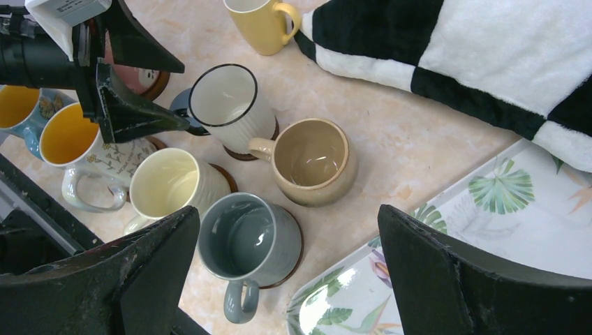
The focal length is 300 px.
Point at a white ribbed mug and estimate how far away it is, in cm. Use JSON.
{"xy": [229, 105], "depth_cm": 41.9}
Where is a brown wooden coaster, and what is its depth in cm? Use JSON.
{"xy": [235, 156], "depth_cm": 44.6}
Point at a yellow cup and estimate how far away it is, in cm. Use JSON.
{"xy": [255, 14], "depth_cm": 41.1}
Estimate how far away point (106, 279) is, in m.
0.075
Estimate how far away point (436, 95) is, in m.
0.366
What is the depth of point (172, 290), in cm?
11.6
